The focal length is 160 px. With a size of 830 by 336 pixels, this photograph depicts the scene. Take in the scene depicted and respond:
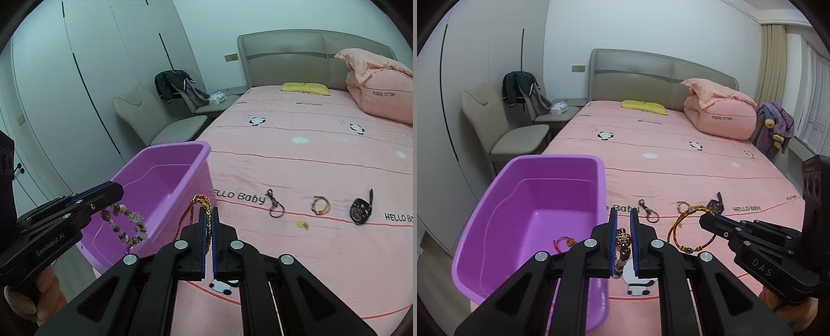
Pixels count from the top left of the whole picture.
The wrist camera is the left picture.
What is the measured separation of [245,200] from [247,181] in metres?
0.080

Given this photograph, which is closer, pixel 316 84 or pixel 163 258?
pixel 163 258

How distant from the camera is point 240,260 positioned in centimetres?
6.8

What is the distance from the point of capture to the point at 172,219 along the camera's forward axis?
0.861ft

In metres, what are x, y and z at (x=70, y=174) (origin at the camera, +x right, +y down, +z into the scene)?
(-0.971, 0.033, 0.846)

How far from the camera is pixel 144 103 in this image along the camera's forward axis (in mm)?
1189

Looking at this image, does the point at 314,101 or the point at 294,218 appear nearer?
the point at 294,218

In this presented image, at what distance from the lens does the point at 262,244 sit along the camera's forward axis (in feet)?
1.047

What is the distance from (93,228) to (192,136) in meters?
0.831

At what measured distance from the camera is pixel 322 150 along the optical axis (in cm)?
50.6

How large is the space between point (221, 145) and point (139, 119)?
742mm

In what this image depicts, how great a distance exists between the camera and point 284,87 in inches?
49.00

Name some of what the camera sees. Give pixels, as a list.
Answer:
- pale beaded bracelet (125, 225)

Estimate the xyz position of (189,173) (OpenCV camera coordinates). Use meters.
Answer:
(-0.032, 0.010, 0.300)

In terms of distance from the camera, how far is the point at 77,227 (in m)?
0.079

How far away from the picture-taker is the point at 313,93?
3.525ft

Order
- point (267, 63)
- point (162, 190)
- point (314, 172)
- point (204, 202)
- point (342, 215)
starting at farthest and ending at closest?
point (267, 63) → point (162, 190) → point (314, 172) → point (342, 215) → point (204, 202)

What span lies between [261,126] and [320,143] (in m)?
0.324
